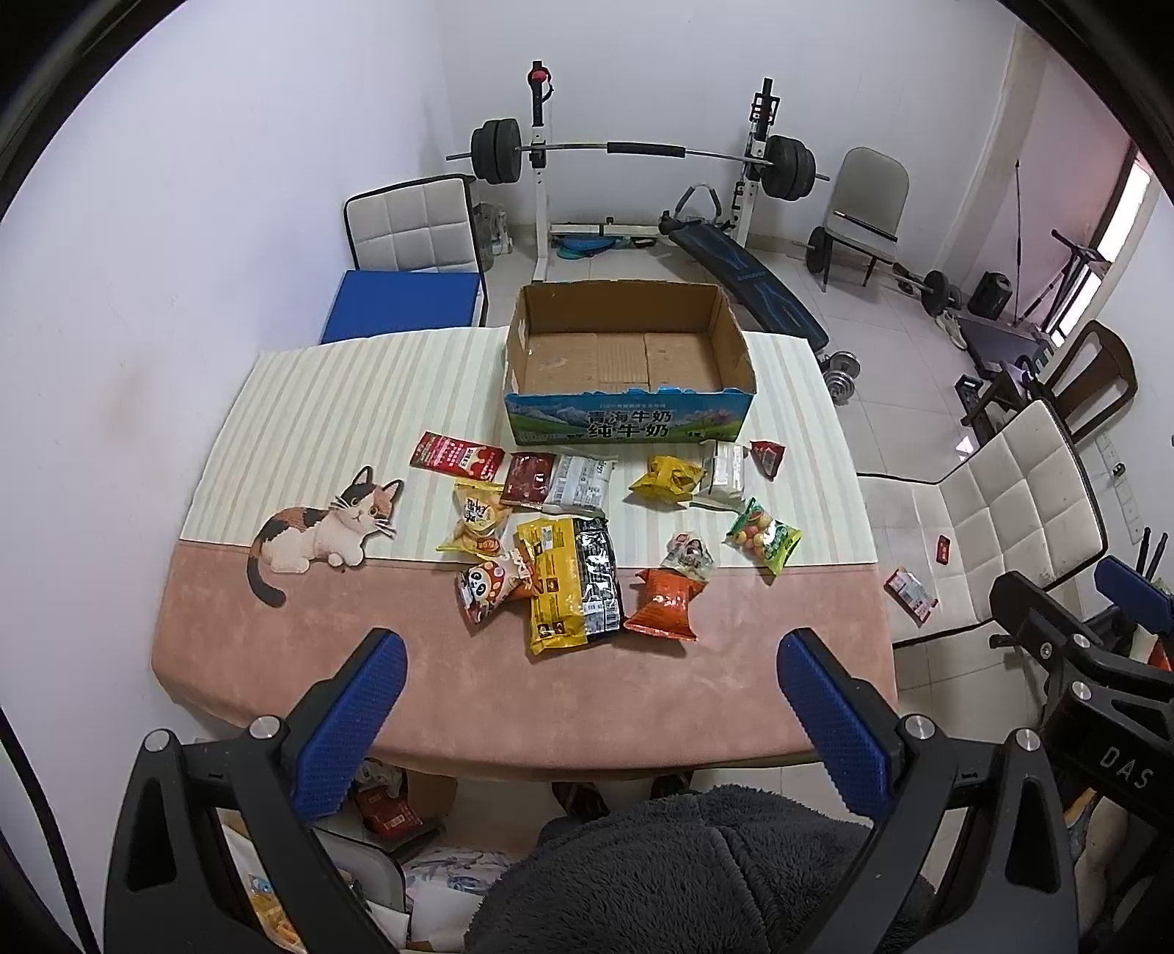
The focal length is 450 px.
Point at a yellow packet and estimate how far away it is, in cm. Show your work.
Location: (670, 478)
Edge pixels: (660, 499), (674, 456)
Size in the image = sqrt((674 - 660)^2 + (499 - 456)^2) = 45 px
Actual size: about 6.3 cm
Depth = focal length * actual size / size in the image = 450 * 6.3 / 45 = 63.0 cm
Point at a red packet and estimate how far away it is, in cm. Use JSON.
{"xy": [446, 455], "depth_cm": 64.1}
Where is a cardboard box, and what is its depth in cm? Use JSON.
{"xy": [625, 362], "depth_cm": 72.4}
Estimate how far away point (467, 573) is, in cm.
54.3
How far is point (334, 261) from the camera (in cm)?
102.7
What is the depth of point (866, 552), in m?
0.59
